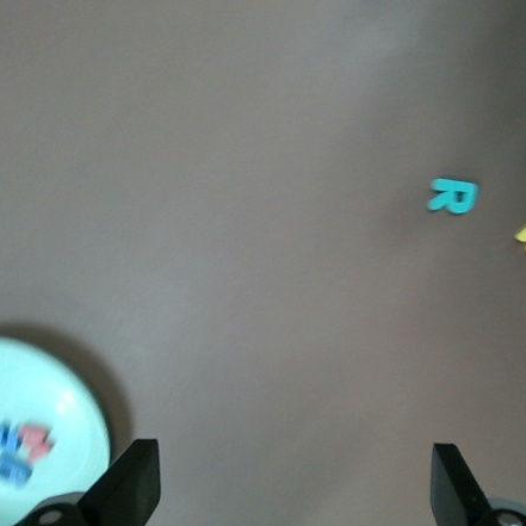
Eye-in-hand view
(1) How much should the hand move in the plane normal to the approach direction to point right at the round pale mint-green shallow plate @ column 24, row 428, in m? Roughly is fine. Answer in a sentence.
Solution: In the end effector's frame, pointing the fingers straight at the round pale mint-green shallow plate @ column 24, row 428 calls for a shift of 0.28 m left and 0.09 m down.
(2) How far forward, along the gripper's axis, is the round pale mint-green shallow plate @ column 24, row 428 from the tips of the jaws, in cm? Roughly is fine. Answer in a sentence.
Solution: Along where the gripper points, the separation between its tips and the round pale mint-green shallow plate @ column 24, row 428 is 26 cm.
